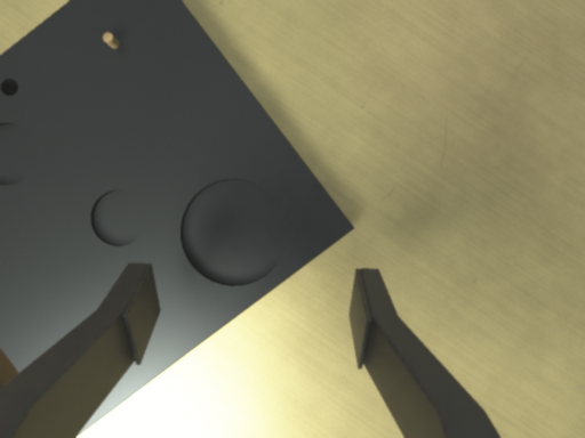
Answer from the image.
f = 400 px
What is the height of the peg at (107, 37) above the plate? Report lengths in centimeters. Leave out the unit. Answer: 0.6
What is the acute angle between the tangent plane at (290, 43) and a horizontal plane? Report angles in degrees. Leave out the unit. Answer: 0
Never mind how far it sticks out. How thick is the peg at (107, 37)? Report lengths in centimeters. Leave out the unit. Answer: 0.4
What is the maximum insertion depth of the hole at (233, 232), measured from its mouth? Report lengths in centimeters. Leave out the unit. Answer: 0.4
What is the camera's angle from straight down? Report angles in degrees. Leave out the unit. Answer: 2
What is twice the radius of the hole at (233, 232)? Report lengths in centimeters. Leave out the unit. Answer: 4.8
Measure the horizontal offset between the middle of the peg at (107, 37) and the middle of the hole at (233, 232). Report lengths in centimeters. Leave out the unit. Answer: 10.0
